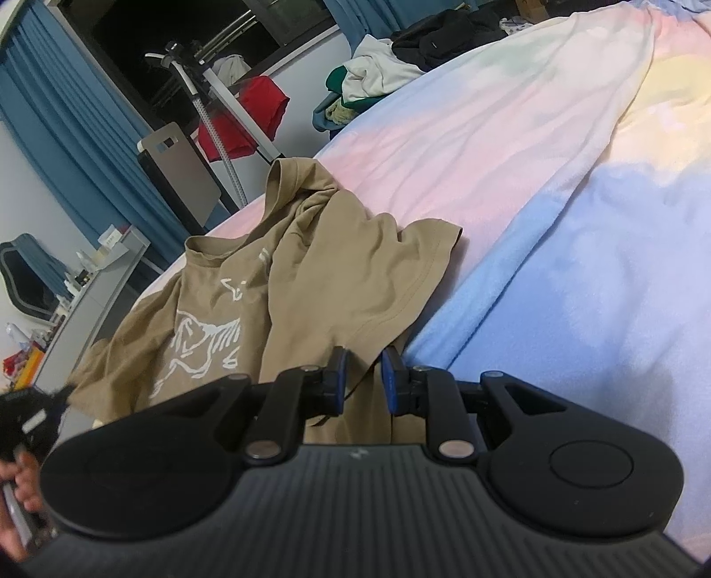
What depth would a depth sensor at the camera report for point (x=229, y=133), in meters? Number only.

1.086

How far is point (x=566, y=125) from me, looking through this camera, in meters? Number only.

0.235

How much farther than point (x=373, y=305) is point (x=115, y=296) from the camera, in meters? Number only.

1.034

